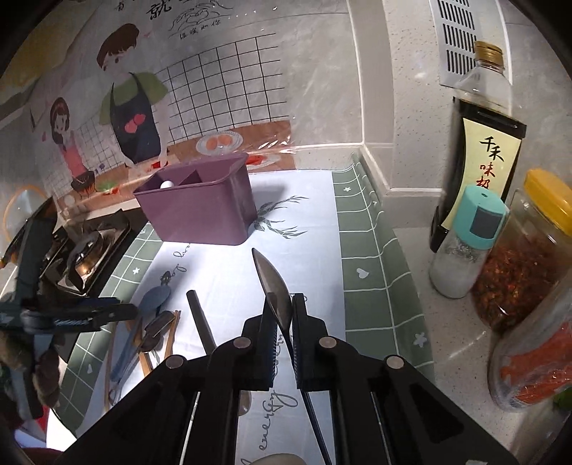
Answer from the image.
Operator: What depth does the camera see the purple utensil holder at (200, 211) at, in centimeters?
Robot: 28.3
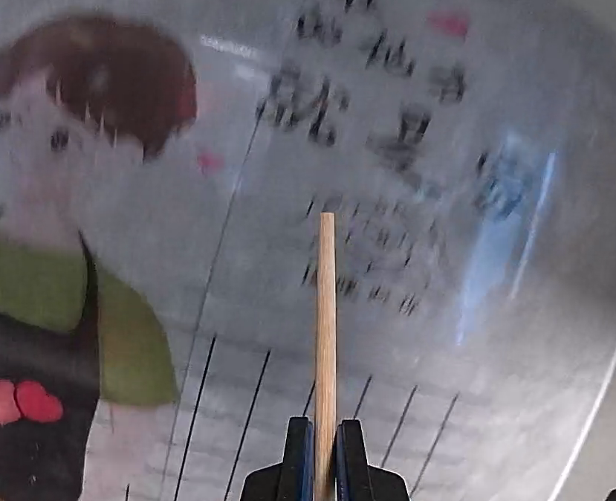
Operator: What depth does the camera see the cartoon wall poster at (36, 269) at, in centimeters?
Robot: 29.0
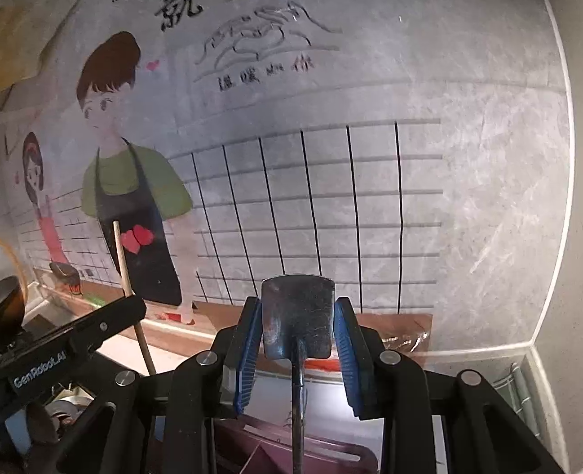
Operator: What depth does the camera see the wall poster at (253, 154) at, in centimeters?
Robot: 25.3
